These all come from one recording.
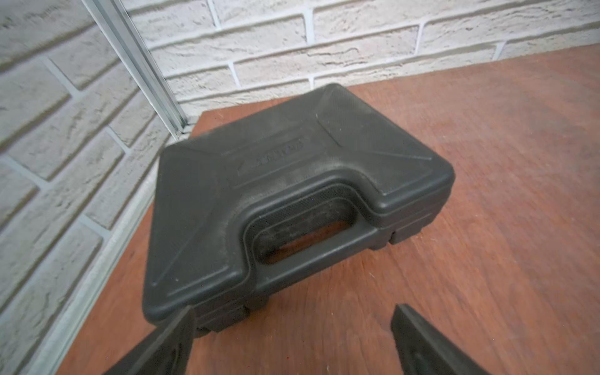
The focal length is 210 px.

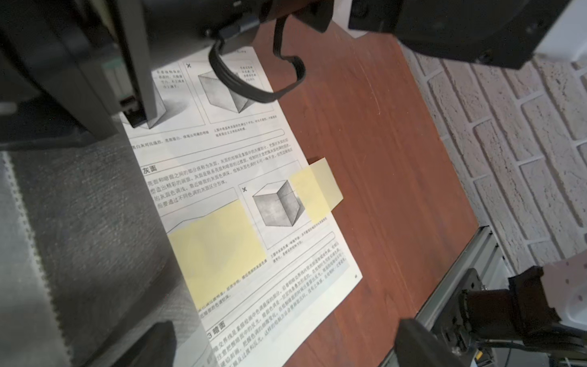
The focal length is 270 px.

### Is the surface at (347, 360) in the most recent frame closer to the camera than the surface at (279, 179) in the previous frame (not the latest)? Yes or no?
No

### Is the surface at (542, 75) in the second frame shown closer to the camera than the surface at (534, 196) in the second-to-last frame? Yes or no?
No

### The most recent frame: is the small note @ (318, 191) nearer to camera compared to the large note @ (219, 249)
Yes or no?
No

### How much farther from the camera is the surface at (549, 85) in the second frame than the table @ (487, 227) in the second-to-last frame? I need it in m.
0.327 meters

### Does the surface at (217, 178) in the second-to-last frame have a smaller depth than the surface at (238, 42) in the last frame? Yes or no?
No

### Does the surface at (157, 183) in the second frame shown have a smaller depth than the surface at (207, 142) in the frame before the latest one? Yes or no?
Yes

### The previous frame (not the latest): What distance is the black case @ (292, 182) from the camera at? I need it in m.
0.175 meters

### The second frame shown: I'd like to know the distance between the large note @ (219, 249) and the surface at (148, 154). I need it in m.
0.081 meters

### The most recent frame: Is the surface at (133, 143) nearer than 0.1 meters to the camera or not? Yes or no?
No

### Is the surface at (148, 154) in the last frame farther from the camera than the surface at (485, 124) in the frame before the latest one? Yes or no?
No

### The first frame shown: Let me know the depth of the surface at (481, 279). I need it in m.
0.165 meters

